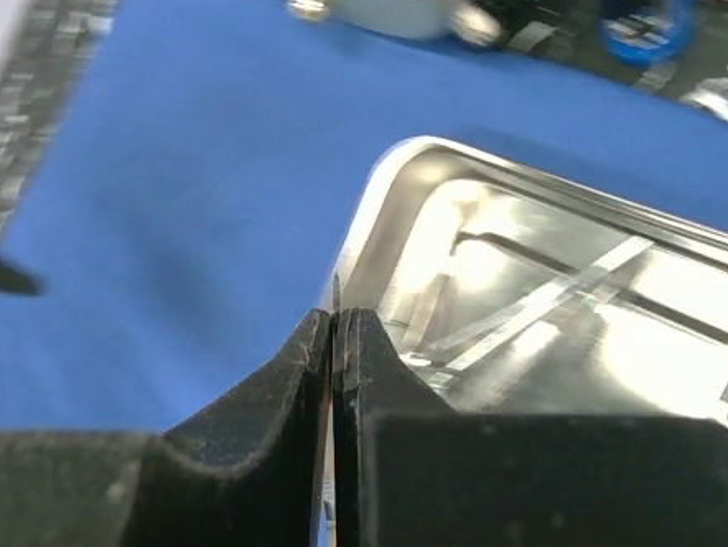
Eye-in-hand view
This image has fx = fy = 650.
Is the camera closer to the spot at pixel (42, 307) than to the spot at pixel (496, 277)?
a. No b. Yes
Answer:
a
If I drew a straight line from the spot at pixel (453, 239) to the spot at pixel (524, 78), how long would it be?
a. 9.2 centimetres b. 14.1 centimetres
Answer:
a
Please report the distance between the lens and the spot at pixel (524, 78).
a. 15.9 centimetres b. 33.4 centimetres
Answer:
b
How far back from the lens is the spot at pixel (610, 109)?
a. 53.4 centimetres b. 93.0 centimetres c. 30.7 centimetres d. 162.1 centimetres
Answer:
c
